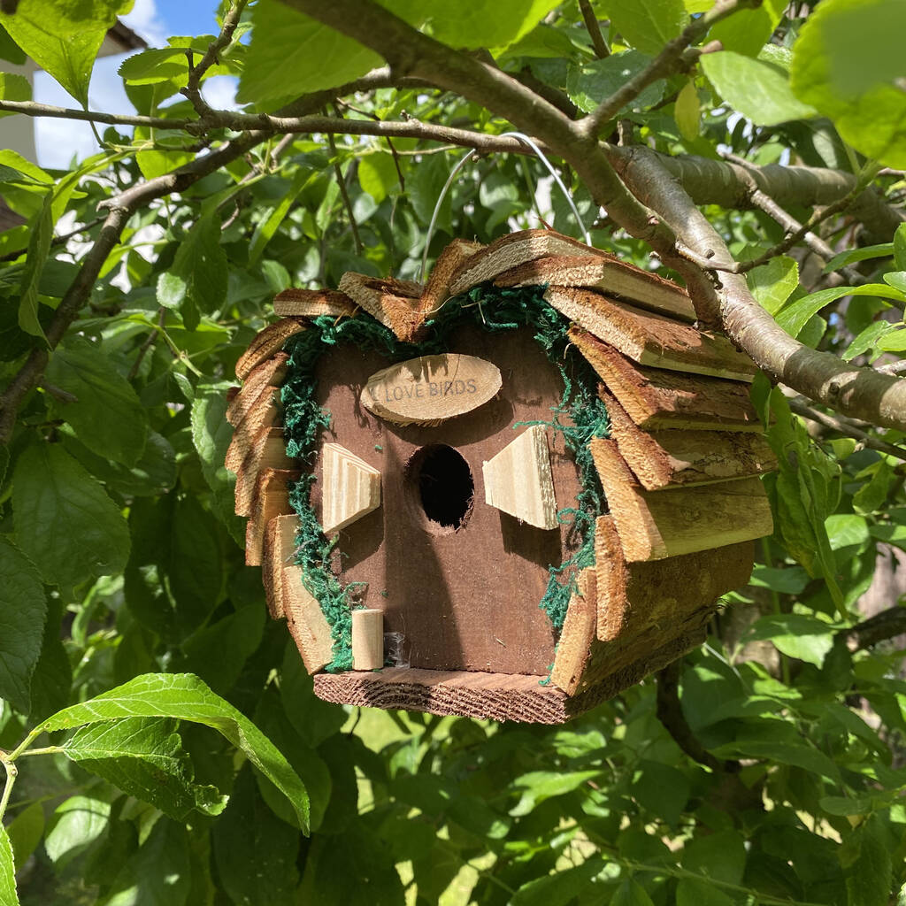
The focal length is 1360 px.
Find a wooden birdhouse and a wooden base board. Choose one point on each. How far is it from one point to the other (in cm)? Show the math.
Wooden birdhouse: pixel (498, 479), depth ≈ 50.3 cm
Wooden base board: pixel (488, 688), depth ≈ 49.7 cm
Gap across the image ≈ 7.7 cm
Depth gap = 50.3 - 49.7 = 0.6 cm
Distance = √(gap across the image² + depth gap²) = √(7.7² + 0.6²) = 7.7 cm
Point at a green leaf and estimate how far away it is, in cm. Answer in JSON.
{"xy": [193, 710], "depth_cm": 42.0}
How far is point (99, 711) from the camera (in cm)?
42.4
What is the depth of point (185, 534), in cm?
66.0
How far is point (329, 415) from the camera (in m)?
0.560
